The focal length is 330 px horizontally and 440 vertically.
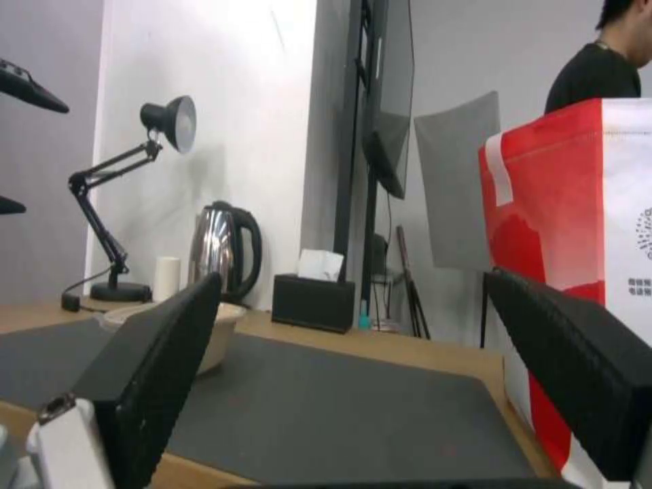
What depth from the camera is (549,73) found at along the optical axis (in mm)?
2648

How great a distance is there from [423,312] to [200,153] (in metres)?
2.136

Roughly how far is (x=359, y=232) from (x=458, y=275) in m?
1.727

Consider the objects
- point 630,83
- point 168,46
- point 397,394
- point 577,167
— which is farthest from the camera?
point 168,46

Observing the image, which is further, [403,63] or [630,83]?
[403,63]

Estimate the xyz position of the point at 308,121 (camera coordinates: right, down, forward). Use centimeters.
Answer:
(-5.3, -27.1, 96.0)

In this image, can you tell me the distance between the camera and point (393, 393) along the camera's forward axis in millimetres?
479

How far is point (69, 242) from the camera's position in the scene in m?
1.129

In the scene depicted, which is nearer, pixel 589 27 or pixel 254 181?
pixel 254 181

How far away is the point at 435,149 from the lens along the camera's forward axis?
174.0 cm

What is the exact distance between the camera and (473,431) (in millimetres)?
393

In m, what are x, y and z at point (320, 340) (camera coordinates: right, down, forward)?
(-0.013, 0.157, 0.728)

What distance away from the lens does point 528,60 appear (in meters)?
2.716

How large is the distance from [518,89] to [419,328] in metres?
1.703

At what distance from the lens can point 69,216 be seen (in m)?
1.124

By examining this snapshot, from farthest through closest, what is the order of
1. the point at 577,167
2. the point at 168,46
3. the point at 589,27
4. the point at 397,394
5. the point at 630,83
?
the point at 589,27 > the point at 168,46 > the point at 630,83 > the point at 397,394 > the point at 577,167

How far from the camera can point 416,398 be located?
472 mm

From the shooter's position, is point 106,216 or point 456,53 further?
point 456,53

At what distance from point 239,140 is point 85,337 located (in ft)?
1.989

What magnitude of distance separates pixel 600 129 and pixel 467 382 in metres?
0.372

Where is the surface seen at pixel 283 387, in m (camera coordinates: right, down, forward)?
(-0.060, 0.147, 0.456)

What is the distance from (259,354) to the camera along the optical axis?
582 millimetres

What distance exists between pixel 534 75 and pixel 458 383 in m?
2.875
